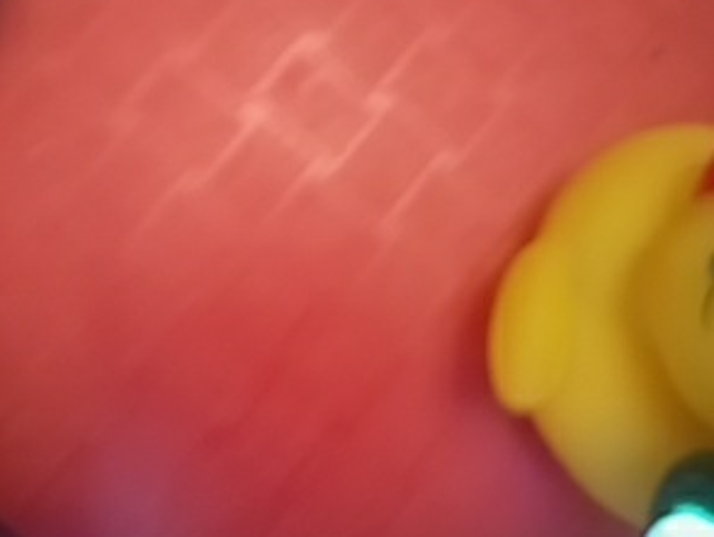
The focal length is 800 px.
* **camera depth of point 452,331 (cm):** 9.1
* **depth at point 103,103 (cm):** 8.9
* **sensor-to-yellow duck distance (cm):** 7.4
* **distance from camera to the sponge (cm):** not in this picture
